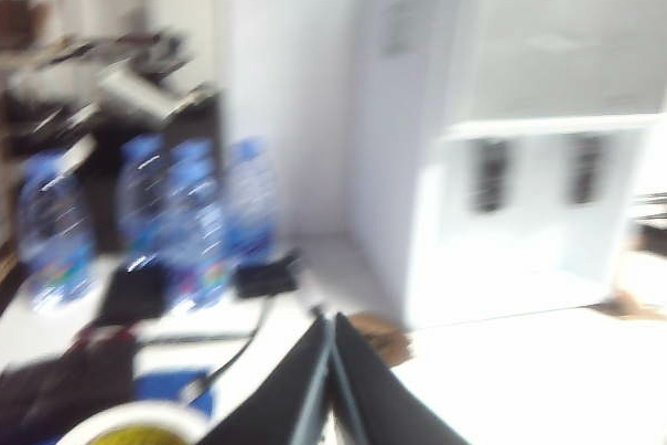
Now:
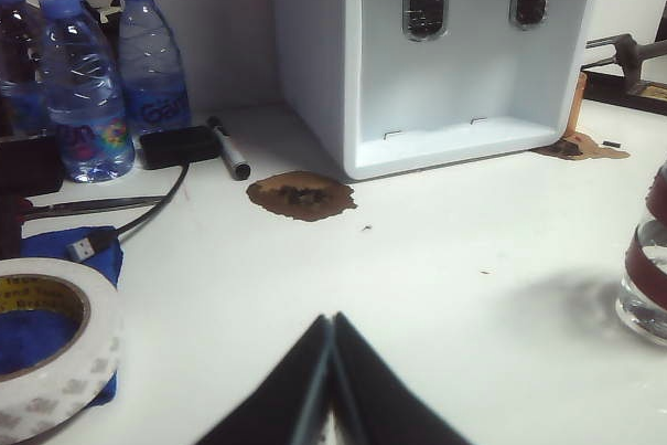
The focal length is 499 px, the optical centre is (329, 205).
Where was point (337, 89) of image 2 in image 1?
[407, 250]
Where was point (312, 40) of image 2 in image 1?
[386, 201]
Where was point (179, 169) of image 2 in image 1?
[263, 303]
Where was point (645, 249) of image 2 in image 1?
out of view
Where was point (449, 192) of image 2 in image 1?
[505, 348]
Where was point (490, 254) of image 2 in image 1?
[543, 420]
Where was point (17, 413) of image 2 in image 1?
out of view
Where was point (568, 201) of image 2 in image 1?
[617, 368]
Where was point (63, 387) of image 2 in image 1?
out of view
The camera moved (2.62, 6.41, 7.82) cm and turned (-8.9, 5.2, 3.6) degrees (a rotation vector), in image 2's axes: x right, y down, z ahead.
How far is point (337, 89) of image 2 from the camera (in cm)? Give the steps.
In image 1: (407, 250)
Lens distortion: small
Without the rotation = (407, 250) rotated by (8.9, -5.2, -3.6) degrees = (361, 169)
Shift in y = 169 − 89 = 80 px
Pixels from centre = 169 − 205 = -36 px
Depth = (focal length × move down − pixels from centre × move ahead) / shift = (499 × 6.41 − (-36) × 7.82) / 80 = (3198.59 − (-281.52)) / 80 = 3480.11 / 80 = 43.5 cm
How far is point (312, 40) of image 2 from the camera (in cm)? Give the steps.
In image 1: (386, 201)
Lens distortion: small
Without the rotation = (386, 201) rotated by (8.9, -5.2, -3.6) degrees = (338, 121)
Shift in y = 121 − 40 = 81 px
Pixels from centre = 121 − 205 = -84 px
Depth = (focal length × move down − pixels from centre × move ahead) / shift = (499 × 6.41 − (-84) × 7.82) / 81 = (3198.59 − (-656.88)) / 81 = 3855.47 / 81 = 47.6 cm
